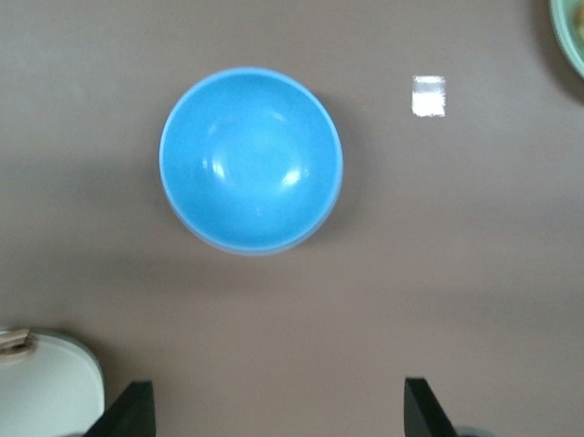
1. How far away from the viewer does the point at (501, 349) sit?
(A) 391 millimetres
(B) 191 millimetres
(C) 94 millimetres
A
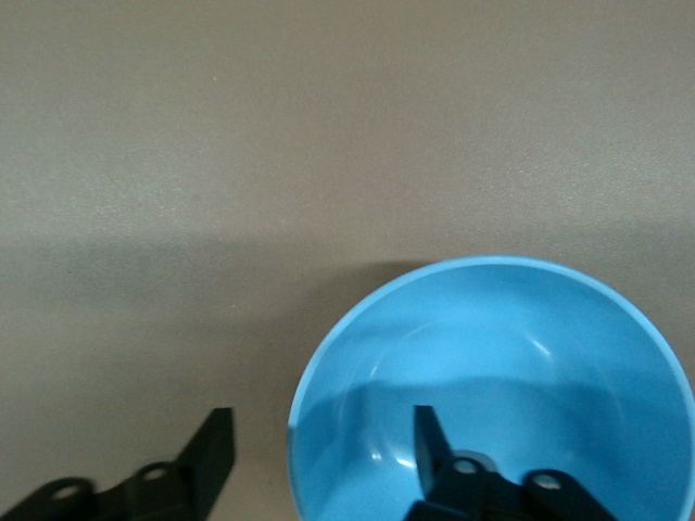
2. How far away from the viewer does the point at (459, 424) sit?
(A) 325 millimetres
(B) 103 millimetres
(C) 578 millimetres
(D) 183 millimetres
D
